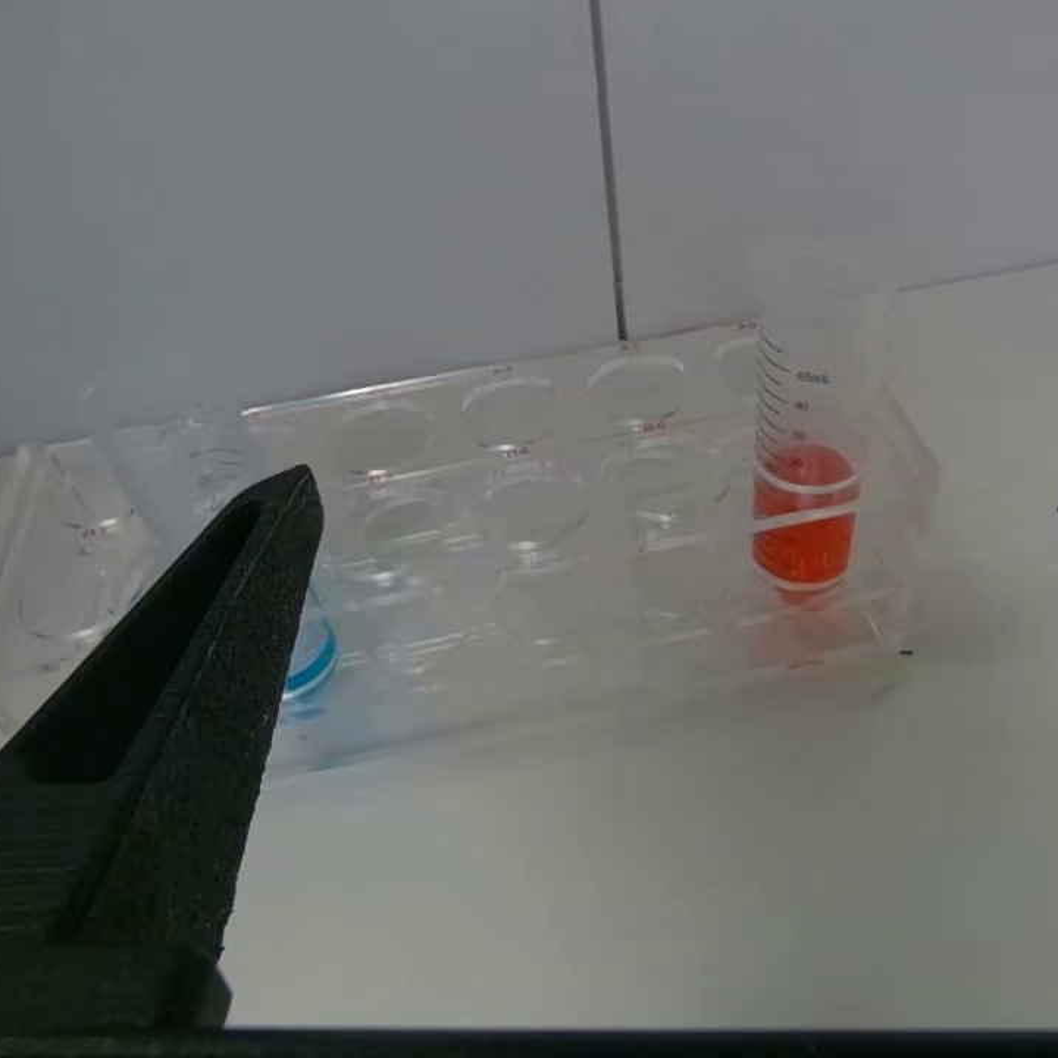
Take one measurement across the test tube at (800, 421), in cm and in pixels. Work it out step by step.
Physical size ≈ 2.7 cm
Edge pixels: (757, 422), (872, 421)
Size in the image = √((872 - 757)² + (422 - 421)²) = 115 px
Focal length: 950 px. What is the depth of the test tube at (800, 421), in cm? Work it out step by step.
Distance = focal length · physical size / size in the image = 950 · 2.7 / 115 = 22.3 cm
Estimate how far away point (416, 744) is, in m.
0.283
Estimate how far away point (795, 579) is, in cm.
26.8
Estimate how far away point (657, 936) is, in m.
0.240
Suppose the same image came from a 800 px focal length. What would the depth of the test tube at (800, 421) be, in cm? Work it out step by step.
Distance = focal length · physical size / size in the image = 800 · 2.7 / 115 = 18.8 cm
